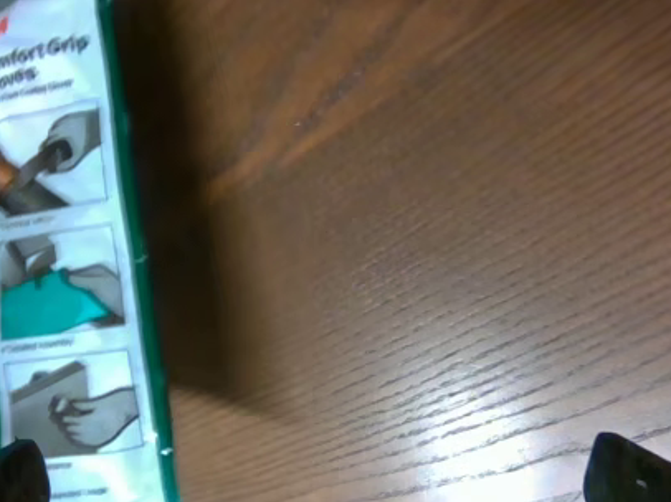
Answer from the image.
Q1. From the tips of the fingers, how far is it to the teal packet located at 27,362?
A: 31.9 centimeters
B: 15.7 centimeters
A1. B

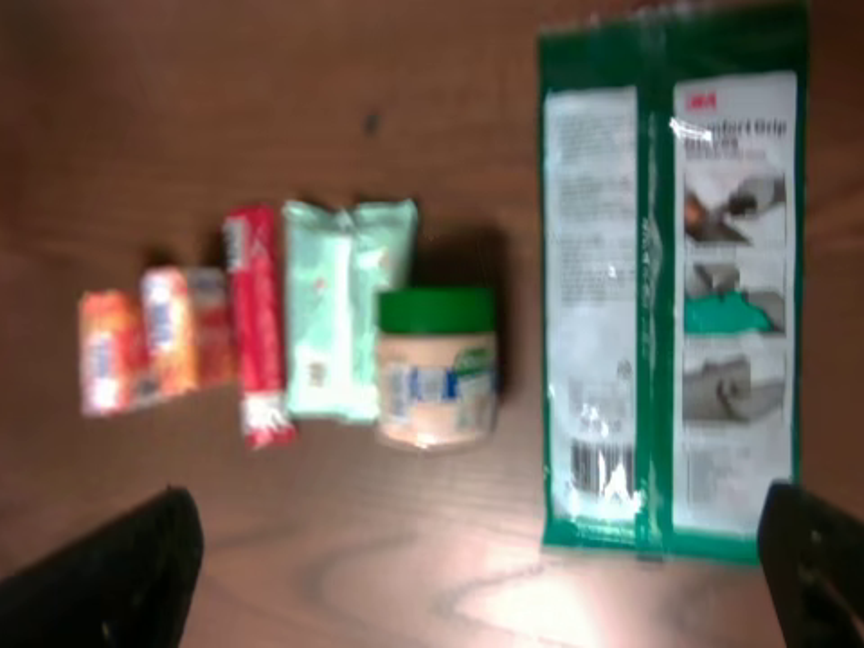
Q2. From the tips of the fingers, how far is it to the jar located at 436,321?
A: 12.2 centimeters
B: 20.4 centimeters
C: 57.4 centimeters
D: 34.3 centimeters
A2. B

